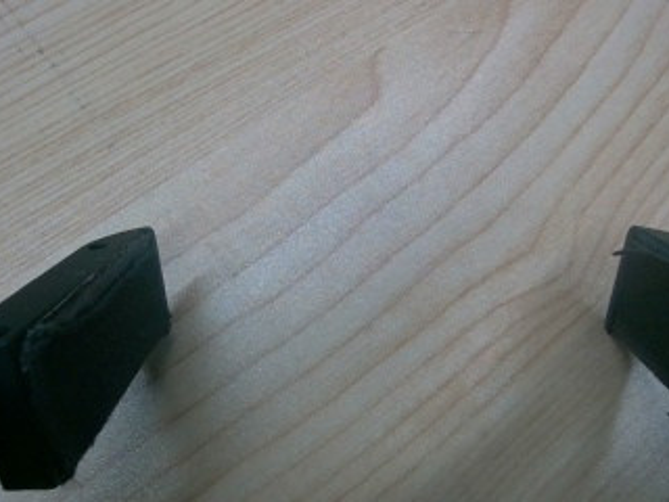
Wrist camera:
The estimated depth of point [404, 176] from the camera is 4.4in.
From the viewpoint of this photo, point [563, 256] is 4.1in away.
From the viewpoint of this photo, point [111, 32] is 5.2in away.
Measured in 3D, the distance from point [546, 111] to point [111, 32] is 4.9in.
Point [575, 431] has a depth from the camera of 3.5in.
